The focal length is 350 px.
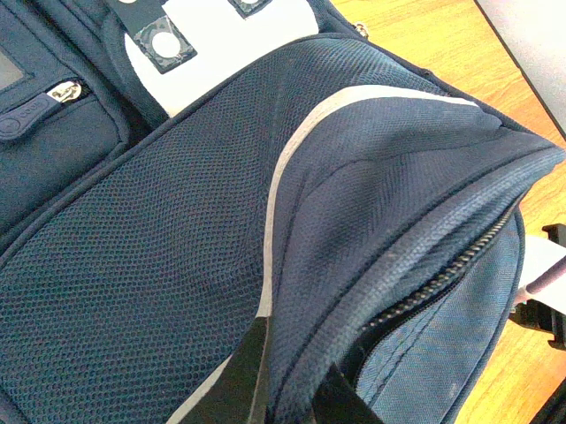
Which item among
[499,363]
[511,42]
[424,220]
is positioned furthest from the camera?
[511,42]

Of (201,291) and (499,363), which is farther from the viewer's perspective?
(499,363)

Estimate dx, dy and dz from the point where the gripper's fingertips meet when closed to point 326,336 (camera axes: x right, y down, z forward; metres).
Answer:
(0.009, -0.010, -0.027)

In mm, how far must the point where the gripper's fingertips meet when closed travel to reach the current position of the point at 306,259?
24

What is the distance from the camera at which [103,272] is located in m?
0.138

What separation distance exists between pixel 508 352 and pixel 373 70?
0.371 m

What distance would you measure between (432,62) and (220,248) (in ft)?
1.425

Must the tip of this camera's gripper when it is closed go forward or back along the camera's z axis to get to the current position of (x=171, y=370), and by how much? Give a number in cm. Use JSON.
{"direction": "forward", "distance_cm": 2.9}

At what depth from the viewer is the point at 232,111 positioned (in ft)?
0.562

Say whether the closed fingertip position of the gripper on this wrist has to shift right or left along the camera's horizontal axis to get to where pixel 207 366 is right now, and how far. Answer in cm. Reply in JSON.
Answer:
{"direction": "left", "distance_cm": 2.7}

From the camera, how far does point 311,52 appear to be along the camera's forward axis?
6.00 inches

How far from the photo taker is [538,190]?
0.450 meters

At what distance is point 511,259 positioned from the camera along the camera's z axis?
19.1cm

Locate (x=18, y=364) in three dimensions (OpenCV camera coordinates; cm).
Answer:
(-9.1, 5.2, 11.9)

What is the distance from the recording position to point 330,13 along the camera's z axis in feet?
0.782

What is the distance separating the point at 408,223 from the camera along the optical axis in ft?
0.255

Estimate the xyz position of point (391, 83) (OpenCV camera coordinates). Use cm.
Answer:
(4.5, -5.2, 13.7)

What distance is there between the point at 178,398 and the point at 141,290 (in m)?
0.043

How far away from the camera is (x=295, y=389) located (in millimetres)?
65

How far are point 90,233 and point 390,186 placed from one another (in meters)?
0.120

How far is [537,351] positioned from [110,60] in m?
0.484

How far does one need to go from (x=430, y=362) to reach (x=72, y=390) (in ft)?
0.521

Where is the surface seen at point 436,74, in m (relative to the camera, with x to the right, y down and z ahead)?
(0.203, -0.180, 0.443)

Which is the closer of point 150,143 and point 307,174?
point 307,174

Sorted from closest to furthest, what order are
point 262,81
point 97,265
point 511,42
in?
point 97,265 → point 262,81 → point 511,42

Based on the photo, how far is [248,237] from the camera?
141 millimetres

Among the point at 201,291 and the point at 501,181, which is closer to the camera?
the point at 501,181
